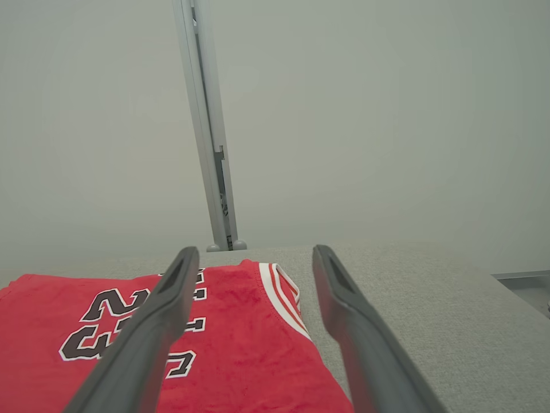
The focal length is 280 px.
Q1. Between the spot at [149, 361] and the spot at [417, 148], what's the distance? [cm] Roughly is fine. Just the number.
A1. 76

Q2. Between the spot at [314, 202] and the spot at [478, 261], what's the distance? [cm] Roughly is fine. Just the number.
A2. 50

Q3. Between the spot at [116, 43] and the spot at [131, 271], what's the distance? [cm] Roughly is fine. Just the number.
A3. 49

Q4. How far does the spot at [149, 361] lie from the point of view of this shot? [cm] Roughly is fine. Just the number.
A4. 6

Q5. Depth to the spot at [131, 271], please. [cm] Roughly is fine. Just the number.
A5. 41

